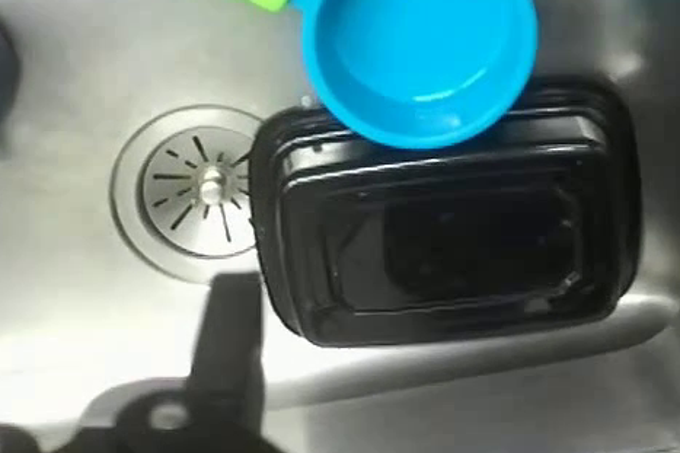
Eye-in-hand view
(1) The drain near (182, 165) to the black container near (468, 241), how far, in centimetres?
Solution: About 16.8 cm
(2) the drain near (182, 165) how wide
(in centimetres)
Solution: About 7.8 cm
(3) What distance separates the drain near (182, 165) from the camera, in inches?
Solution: About 24.1 in
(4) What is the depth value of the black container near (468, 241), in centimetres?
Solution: About 58.3 cm
